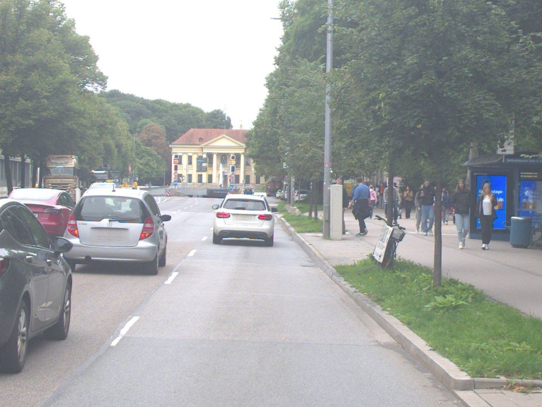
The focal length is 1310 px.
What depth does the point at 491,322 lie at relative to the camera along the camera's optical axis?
15.3 meters

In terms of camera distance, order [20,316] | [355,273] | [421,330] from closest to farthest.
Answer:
1. [20,316]
2. [421,330]
3. [355,273]

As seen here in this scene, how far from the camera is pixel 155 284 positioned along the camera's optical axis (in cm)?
2104

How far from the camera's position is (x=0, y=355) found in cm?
991

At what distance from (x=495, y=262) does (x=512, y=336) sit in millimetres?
12246

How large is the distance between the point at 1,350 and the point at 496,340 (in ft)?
19.4

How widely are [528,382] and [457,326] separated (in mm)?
4297

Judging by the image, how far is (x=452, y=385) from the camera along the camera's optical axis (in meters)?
11.0

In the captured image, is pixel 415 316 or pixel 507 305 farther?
pixel 507 305

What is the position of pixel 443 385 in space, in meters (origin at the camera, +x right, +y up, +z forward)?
(1.45, -1.52, 11.00)

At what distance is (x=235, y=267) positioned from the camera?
2628 cm

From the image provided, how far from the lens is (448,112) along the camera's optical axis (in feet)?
61.4

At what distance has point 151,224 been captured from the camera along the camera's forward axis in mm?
23209

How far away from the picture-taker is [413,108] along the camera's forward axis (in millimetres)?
18473

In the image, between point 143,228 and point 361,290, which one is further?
point 143,228

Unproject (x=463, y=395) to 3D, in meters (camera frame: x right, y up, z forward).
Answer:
(1.55, -1.53, 10.51)

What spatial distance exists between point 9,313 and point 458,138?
999cm

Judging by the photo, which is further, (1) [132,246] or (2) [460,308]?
(1) [132,246]

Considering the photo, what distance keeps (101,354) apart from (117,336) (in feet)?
4.69

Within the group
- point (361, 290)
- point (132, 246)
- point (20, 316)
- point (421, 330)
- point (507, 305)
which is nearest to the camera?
point (20, 316)

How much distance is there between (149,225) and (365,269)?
443cm

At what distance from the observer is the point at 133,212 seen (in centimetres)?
2322

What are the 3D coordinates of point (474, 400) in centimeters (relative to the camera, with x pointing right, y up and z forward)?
(158, -151, 1014)
